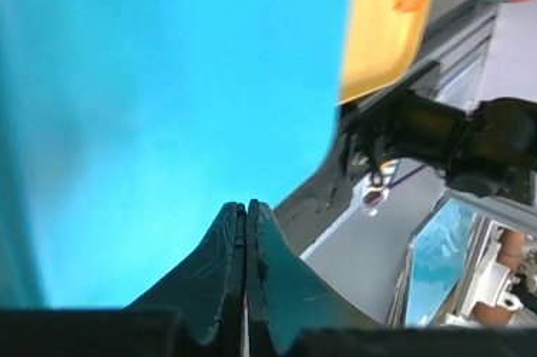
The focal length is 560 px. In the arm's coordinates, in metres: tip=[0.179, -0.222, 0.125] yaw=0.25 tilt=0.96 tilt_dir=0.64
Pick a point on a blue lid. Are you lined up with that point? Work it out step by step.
Blue lid: pixel (150, 14)
Where the gripper would land if it went straight down: (129, 158)
Error right in the image ~ 0.014 m
Error up in the image ~ 0.043 m
Image right, in the arm's axes = (cos(yaw), sin(yaw)) = (cos(0.25), sin(0.25)) = (0.969, 0.247)
Image up, in the arm's axes = (-sin(yaw), cos(yaw)) = (-0.247, 0.969)
Move = error right * image right + error up * image up = 0.014 * (0.969, 0.247) + 0.043 * (-0.247, 0.969) = (0.003, 0.045) m
Goal = tip + move = (0.179, -0.222) + (0.003, 0.045) = (0.182, -0.177) m
Distance to move = sqrt(0.003**2 + 0.045**2) = 0.045 m
Lined up (within 0.02 m)? 0.045 >= 0.02, so no
